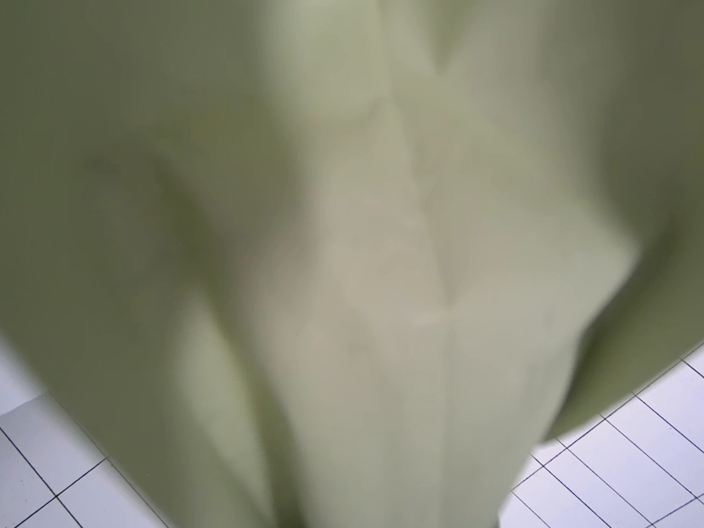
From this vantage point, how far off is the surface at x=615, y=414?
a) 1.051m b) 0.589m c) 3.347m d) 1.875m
b
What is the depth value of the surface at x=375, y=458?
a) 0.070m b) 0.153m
a
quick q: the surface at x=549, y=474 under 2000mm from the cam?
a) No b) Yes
b
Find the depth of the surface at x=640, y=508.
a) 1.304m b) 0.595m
b
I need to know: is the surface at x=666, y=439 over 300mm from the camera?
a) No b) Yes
b
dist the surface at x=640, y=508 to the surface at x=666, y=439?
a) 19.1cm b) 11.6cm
b
